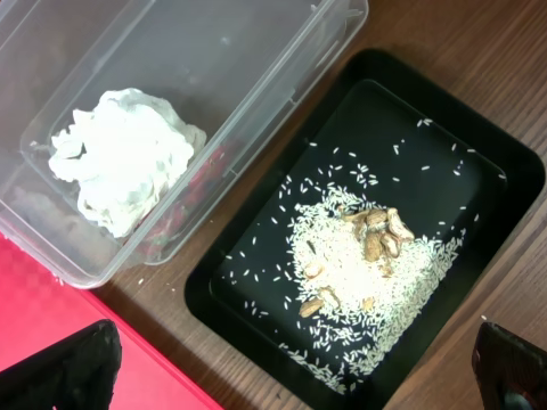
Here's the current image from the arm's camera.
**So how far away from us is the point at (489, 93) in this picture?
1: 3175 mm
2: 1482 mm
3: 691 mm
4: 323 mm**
4: 323 mm

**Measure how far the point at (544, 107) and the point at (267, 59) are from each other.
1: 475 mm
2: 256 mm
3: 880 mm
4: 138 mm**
2: 256 mm

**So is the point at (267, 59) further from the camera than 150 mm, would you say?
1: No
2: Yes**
2: Yes

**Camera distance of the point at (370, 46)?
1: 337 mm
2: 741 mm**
1: 337 mm

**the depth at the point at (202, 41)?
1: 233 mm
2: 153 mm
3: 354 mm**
3: 354 mm

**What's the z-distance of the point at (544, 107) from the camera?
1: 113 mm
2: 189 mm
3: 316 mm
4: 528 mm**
3: 316 mm

